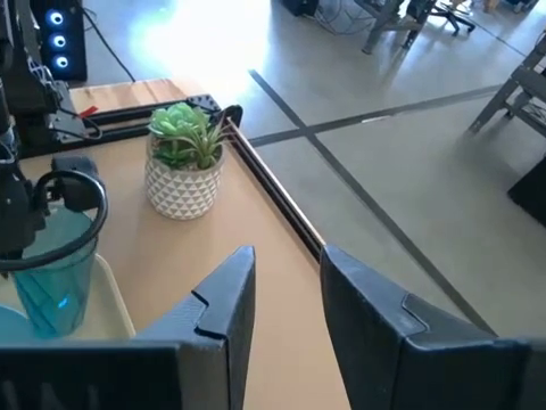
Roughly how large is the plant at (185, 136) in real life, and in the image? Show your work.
True size ≈ 10.7 cm
Edge pixels: (156, 136), (222, 136)
Size in the image = 222 - 156 = 66 px
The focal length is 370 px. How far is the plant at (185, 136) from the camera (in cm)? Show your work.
Distance from the camera = focal length × true size / size in the image = 370 × 10.7 / 66 = 60.0 cm
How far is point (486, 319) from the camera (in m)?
1.915
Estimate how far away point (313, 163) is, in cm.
242.2
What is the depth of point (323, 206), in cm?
217.8
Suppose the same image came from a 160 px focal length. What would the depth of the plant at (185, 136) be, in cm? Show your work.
Distance from the camera = focal length × true size / size in the image = 160 × 10.7 / 66 = 25.9 cm
